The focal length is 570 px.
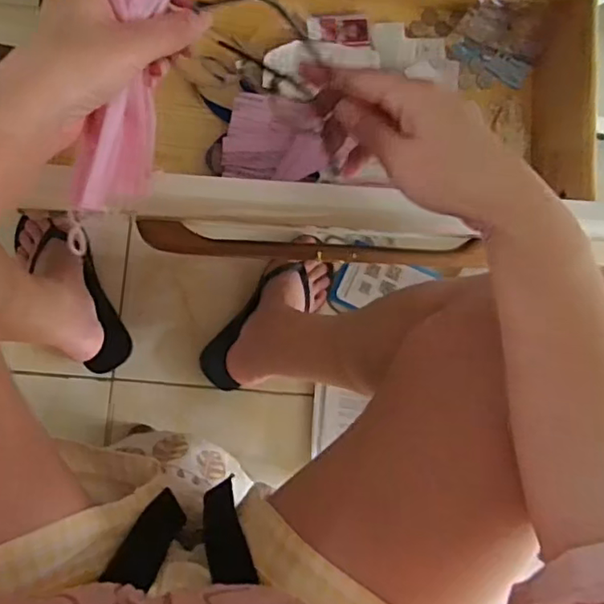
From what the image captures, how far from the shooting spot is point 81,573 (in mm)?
402

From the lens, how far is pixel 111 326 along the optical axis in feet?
2.416

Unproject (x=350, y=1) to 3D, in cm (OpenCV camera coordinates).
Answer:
(5.0, -32.9, 59.1)

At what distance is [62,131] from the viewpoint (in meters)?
0.274

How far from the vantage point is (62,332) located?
613 millimetres

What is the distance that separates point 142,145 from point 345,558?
1.006ft

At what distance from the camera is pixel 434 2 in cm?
58.9

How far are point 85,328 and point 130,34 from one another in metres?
0.440

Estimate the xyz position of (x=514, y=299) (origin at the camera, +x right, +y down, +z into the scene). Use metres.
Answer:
(0.112, -0.006, 0.334)

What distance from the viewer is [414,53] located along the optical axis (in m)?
0.609

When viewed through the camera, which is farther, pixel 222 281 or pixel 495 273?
pixel 222 281

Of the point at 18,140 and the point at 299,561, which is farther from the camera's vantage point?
the point at 299,561

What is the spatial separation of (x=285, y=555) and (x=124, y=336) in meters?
0.408

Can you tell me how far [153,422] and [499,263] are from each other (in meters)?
0.580

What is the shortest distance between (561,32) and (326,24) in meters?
0.239

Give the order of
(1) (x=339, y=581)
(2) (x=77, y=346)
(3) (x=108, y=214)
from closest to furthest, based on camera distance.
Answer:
(1) (x=339, y=581)
(2) (x=77, y=346)
(3) (x=108, y=214)

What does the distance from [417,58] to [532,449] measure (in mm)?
434

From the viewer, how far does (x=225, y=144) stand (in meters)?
0.552

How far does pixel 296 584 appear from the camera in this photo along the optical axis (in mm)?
431

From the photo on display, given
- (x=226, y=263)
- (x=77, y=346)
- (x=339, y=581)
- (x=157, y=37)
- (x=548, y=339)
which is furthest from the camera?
(x=226, y=263)

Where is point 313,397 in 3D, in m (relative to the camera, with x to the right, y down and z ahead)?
(0.008, 0.121, 0.821)

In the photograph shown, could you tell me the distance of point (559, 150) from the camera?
0.624 m

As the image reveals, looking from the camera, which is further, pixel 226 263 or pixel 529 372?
pixel 226 263
